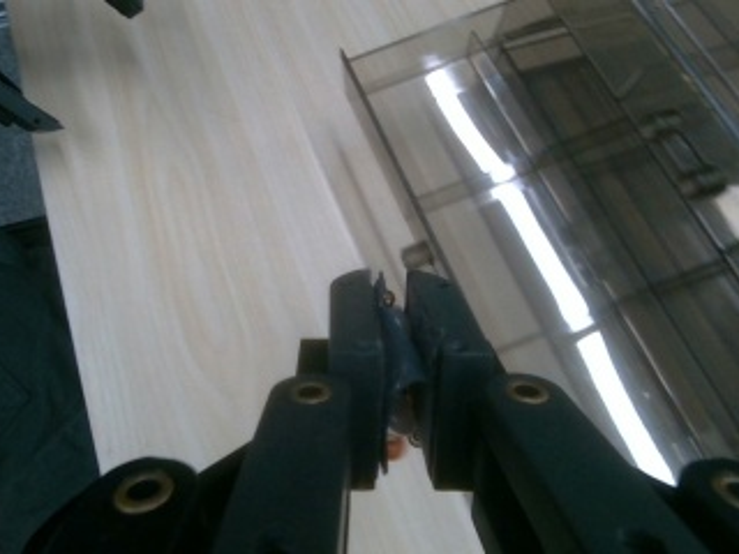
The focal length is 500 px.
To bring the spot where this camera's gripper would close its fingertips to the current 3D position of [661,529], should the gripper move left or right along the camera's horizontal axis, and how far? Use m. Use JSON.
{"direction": "right", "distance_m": 0.026}

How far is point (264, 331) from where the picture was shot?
0.234m

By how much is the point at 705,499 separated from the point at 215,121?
0.891 feet

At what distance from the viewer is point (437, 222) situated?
0.862 ft

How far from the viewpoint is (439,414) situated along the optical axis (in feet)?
0.269

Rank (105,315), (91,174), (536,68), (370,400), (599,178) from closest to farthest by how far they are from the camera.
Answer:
1. (370,400)
2. (105,315)
3. (91,174)
4. (599,178)
5. (536,68)

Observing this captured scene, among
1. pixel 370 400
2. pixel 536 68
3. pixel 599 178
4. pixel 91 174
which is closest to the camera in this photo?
pixel 370 400

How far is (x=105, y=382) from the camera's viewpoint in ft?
0.715

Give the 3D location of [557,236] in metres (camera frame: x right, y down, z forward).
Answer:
(0.097, -0.021, 0.266)

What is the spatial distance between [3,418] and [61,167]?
147 millimetres

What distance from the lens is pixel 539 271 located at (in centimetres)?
25.9

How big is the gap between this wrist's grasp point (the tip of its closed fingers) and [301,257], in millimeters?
142

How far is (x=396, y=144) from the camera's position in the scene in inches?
10.93

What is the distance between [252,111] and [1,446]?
233 mm

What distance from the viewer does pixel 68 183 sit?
25.2 cm

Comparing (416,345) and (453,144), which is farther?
(453,144)

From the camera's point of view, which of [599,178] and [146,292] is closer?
[146,292]

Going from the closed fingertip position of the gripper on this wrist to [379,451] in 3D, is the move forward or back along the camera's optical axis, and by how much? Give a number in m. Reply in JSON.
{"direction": "back", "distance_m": 0.029}

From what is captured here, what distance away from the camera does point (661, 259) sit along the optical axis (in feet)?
0.876

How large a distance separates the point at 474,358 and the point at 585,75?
0.283m

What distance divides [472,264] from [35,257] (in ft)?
0.946

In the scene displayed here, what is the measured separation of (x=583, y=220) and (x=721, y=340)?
0.286ft

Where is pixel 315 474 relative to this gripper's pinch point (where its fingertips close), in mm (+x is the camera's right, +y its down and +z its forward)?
(-8, 14, -56)

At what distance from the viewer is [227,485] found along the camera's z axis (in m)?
0.064

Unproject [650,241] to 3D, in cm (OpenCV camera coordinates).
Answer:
(14.7, -1.9, 27.0)

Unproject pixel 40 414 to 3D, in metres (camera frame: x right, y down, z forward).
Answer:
(-0.188, 0.079, 0.274)

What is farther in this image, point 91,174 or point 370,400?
point 91,174
